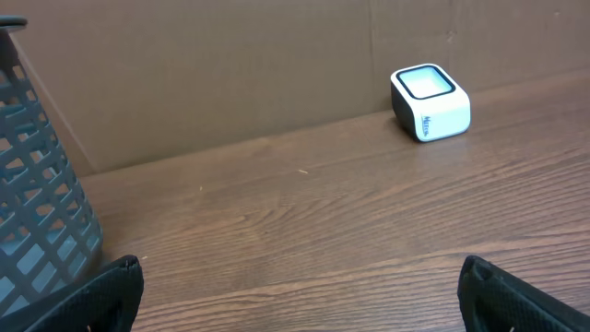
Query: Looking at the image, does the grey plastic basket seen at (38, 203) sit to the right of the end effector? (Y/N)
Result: N
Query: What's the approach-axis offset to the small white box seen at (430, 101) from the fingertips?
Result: Around 38.3cm to go.
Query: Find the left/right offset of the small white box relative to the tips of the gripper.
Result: Roughly 20.6cm to the right.
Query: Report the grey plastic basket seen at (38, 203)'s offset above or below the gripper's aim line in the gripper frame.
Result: It's 8.1cm down.
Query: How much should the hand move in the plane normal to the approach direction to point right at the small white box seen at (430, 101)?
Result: Shift 20.6cm to the right and 3.8cm down.
